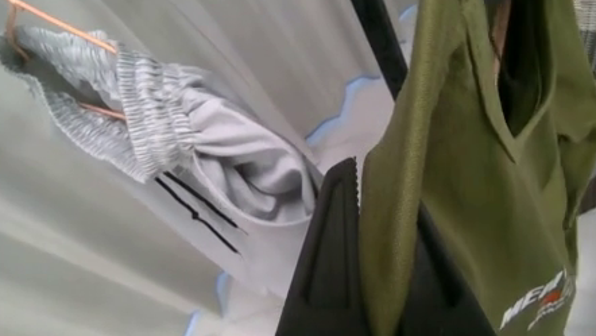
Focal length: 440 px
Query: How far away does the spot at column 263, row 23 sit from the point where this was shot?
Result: about 50in
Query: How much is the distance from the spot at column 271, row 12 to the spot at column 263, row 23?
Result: about 2in
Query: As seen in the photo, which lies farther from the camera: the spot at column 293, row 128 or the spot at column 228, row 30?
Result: the spot at column 293, row 128
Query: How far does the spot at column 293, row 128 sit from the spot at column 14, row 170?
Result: about 31in
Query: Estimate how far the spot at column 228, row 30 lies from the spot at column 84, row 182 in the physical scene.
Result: about 21in
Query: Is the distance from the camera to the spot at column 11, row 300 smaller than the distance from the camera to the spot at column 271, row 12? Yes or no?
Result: yes
